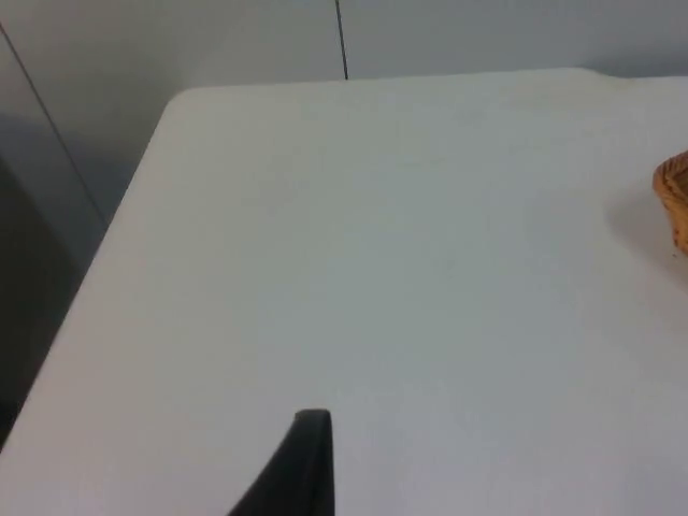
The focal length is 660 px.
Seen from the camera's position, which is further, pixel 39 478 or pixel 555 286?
pixel 555 286

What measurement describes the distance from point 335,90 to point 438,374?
42.0cm

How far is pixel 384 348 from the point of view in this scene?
1.673ft

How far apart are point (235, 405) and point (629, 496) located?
0.270 meters

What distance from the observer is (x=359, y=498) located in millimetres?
429

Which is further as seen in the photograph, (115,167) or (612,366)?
(115,167)

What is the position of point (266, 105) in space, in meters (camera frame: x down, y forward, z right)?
(-0.192, 0.775, -0.096)

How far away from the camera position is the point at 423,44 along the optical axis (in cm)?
75.7

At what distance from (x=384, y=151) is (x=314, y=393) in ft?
0.992

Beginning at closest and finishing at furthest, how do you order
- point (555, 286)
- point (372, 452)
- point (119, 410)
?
point (372, 452) < point (119, 410) < point (555, 286)

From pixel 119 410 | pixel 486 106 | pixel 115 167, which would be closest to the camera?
pixel 119 410

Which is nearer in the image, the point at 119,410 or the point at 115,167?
the point at 119,410

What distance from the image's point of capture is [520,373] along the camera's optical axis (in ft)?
1.583

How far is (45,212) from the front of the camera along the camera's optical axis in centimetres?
100.8

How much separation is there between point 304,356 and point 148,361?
0.124 m

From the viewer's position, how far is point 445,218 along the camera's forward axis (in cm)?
60.7

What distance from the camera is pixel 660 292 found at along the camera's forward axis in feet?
1.712

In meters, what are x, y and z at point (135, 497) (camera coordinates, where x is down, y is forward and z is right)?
(0.152, 0.443, -0.141)

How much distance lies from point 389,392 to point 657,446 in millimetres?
180

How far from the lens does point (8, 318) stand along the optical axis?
109.3 cm

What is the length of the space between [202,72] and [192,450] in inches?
19.96

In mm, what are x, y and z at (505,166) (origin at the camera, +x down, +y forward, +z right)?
(-102, 652, 155)

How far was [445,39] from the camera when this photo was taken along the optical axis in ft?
2.461
